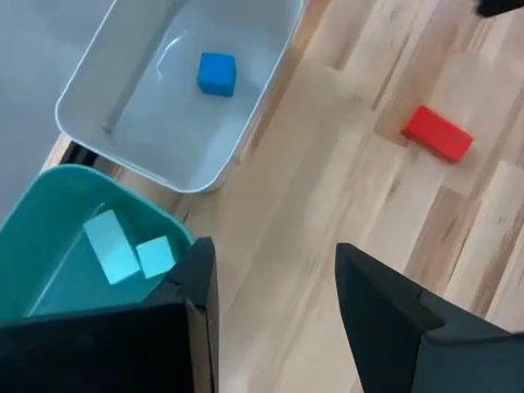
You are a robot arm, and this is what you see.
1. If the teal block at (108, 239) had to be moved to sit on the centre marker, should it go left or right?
Right.
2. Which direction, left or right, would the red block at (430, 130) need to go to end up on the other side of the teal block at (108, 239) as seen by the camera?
Left.
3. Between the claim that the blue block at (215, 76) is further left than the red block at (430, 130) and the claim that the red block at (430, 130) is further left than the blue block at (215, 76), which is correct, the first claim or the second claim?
The first claim.
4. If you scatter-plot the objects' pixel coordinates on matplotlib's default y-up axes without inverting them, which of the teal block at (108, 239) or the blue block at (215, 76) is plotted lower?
The blue block.
